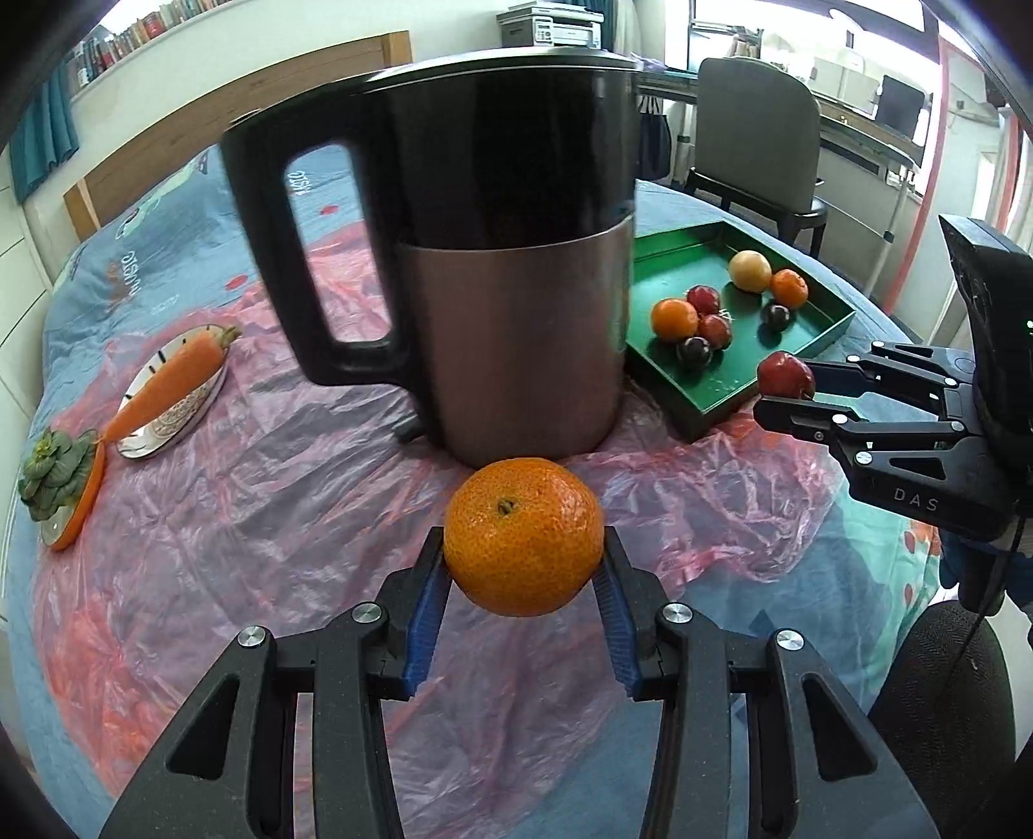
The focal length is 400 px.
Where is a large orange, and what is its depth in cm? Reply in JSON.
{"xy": [521, 523], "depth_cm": 9.3}
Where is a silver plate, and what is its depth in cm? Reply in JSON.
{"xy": [184, 415], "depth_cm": 29.7}
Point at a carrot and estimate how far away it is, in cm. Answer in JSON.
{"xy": [199, 359], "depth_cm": 30.7}
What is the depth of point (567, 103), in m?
0.102
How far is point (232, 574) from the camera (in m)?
0.210
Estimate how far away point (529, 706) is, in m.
0.168
